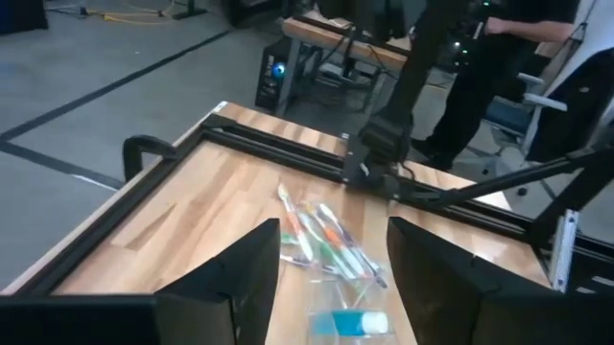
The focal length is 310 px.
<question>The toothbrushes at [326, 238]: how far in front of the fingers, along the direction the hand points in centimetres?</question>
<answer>35.4</answer>
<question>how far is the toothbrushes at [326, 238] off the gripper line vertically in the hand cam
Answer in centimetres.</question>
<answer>down 21.9</answer>
